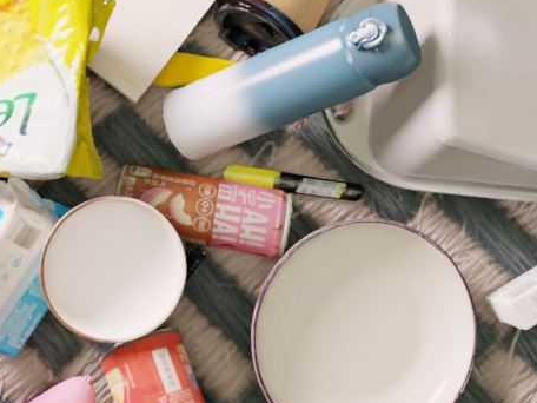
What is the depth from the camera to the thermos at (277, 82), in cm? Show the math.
Edges: (167, 134), (415, 30)
Actual size across the view ~ 21.7 cm
Size in the image = sqrt((415 - 167)**2 + (134 - 30)**2) = 269 px
Focal length ~ 1080 px
Depth = focal length * actual size / size in the image = 1080 * 21.7 / 269 = 87.1 cm
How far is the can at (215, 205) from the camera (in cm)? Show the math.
Edges: (117, 192), (290, 224)
Actual size across the view ~ 14.9 cm
Size in the image = sqrt((290 - 117)**2 + (224 - 192)**2) = 176 px
Depth = focal length * actual size / size in the image = 1080 * 14.9 / 176 = 91.4 cm
